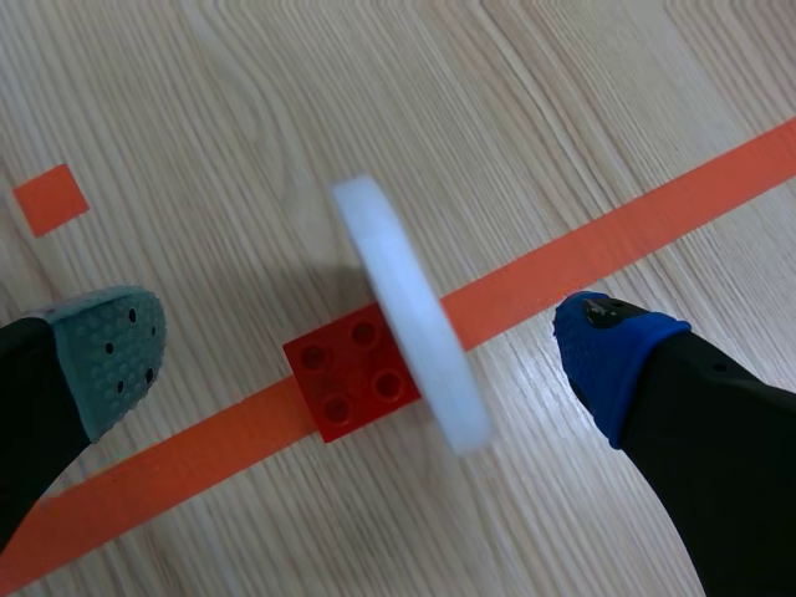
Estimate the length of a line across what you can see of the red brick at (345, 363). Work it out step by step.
Real size ≈ 3.1 cm
Endpoints: (327, 325), (373, 420)
Apparent size = √((373 - 327)² + (420 - 325)²) = 106 px
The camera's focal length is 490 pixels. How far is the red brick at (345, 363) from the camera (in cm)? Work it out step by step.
Distance = focal length × real size / apparent size = 490 × 3.1 / 106 = 14.3 cm
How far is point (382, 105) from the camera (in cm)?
18.2
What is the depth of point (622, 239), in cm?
17.9
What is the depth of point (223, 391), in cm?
16.1
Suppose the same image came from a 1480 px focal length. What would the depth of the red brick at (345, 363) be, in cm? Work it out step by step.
Distance = focal length × real size / apparent size = 1480 × 3.1 / 106 = 43.3 cm
